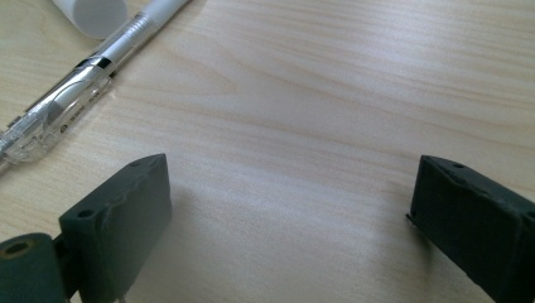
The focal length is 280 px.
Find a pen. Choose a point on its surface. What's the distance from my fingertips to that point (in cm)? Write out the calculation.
Where the fingertips would meet: pixel (288, 167), depth ≈ 11.2 cm
Pen: pixel (32, 135), depth ≈ 10.5 cm
Forward = object depth − fingertip depth = 10.5 − 11.2 = -0.7 cm
Right of the fingertips ≈ -9.9 cm
Down from the fingertips ≈ -1.2 cm
Straight-line distance = √(forward² + right² + down²) = √((-0.7)² + (-9.9)² + (-1.2)²) = 10.0 cm
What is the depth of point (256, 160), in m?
0.11
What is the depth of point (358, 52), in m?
0.14
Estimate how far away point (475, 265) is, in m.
0.07
